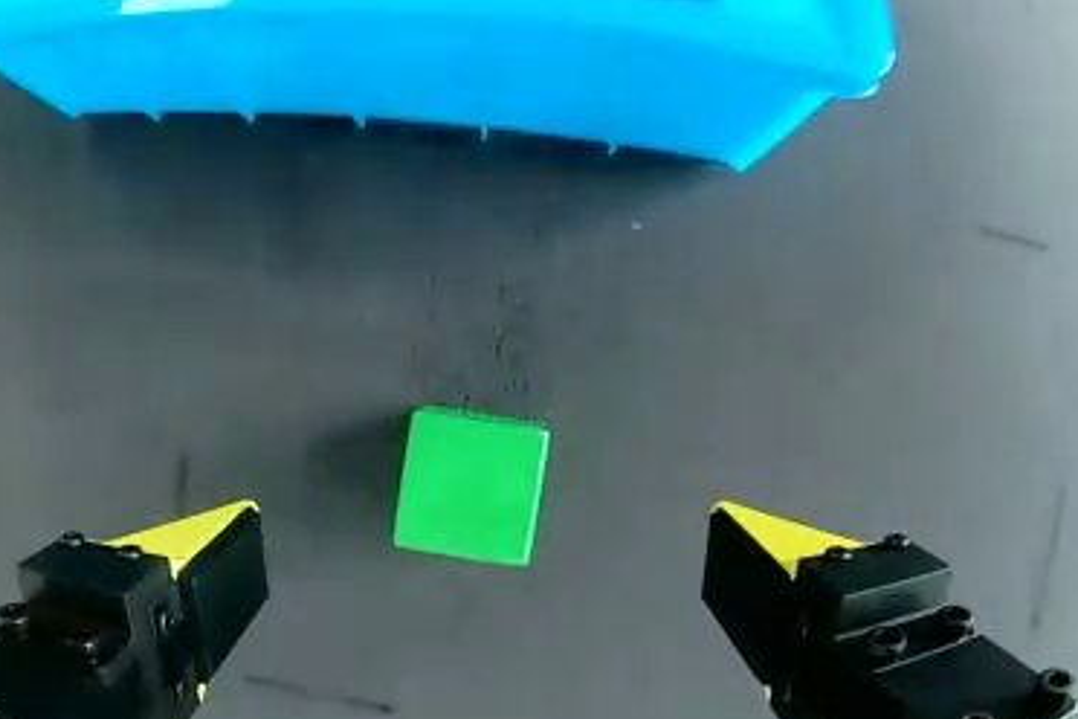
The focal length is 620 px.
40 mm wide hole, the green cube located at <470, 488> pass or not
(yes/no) yes
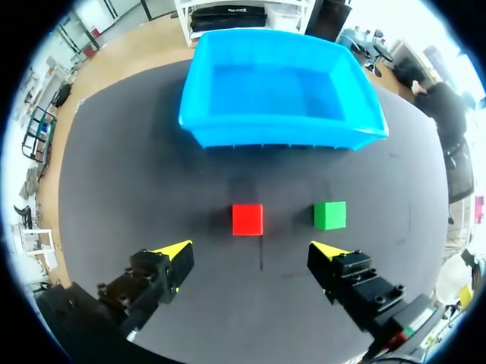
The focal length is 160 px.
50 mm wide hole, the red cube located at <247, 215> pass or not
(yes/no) yes
